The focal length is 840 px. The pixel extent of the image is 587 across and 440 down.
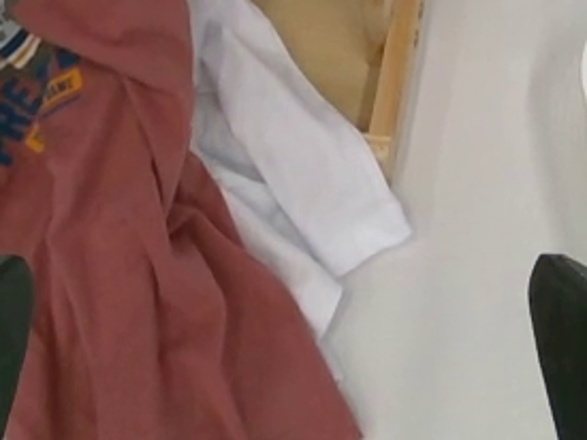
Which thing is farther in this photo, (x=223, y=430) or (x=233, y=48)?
(x=233, y=48)

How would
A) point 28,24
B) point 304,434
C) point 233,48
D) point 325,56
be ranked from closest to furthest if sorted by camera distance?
point 28,24 < point 304,434 < point 233,48 < point 325,56

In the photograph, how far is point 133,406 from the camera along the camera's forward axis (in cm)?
44.6

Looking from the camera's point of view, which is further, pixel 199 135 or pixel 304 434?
pixel 199 135

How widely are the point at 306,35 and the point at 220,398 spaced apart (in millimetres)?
287

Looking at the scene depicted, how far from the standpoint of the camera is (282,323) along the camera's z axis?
499mm

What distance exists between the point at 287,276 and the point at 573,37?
0.277 m

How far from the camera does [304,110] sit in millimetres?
530

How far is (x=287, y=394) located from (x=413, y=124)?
21.0cm

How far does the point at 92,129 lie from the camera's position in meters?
0.472

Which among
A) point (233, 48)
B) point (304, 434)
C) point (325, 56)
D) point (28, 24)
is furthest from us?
point (325, 56)

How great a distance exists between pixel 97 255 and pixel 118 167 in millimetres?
58

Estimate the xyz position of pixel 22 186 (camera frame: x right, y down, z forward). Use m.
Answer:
(-0.162, -0.020, 0.500)

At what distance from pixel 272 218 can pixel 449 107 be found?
153 mm

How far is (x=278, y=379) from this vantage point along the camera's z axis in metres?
0.495

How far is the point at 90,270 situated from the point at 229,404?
11.5 cm

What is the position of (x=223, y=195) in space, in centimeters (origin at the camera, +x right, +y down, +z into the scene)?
(-4.4, -1.6, 52.4)

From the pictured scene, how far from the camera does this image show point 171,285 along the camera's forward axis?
0.468 metres

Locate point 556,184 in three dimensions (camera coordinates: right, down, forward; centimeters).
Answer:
(17.5, -2.4, 55.7)

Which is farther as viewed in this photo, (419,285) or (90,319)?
(419,285)

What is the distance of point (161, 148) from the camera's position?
1.574ft

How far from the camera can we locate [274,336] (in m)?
0.497

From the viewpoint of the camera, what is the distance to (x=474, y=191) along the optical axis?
56.3cm
